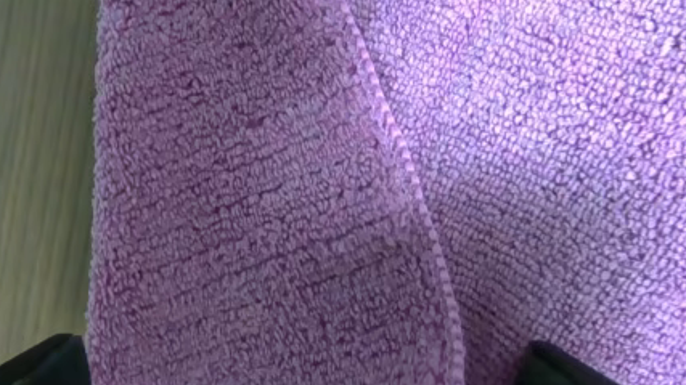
Q1. How far must the arm move sideways so the gripper is aligned with the purple cloth at (x=580, y=20)? In cm, please. No need to be exact. Number only. Positive means right.
A1. 5

Q2. What depth does the camera see the purple cloth at (x=580, y=20) at? In cm, please. No need to be exact. Number only.
A2. 9

